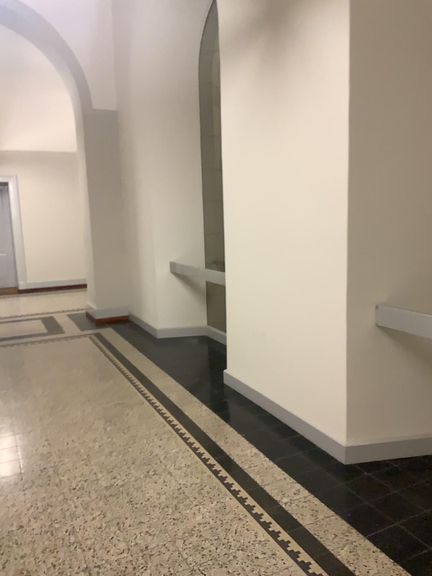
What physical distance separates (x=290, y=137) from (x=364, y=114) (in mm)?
556

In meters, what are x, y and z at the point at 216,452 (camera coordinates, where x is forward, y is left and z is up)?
(3.07, -0.01, -1.09)

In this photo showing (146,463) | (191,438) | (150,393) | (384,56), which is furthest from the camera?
(150,393)

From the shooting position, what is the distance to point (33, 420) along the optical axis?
3.63 m

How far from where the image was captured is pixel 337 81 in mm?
2676

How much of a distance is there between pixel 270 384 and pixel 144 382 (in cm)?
127

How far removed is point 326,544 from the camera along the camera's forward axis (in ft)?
7.21

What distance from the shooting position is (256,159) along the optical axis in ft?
11.6

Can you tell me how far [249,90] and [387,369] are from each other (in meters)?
2.20

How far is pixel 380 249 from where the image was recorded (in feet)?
9.17

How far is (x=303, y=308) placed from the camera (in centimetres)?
319

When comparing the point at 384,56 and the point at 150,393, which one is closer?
the point at 384,56

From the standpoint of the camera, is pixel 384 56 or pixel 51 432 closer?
pixel 384 56

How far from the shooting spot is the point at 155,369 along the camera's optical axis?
468 cm

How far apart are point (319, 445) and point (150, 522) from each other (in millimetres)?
1213

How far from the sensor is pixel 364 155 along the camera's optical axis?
2717 millimetres

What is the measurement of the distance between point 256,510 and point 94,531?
81 cm

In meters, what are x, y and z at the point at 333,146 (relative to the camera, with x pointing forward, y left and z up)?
(2.77, -0.68, 0.78)

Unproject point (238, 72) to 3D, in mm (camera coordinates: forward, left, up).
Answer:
(3703, -180, 1613)

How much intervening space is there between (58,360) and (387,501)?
3.57m

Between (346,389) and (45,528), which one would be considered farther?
(346,389)

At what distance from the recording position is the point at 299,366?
3.29m

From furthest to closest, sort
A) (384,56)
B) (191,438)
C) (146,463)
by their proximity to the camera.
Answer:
(191,438) → (146,463) → (384,56)
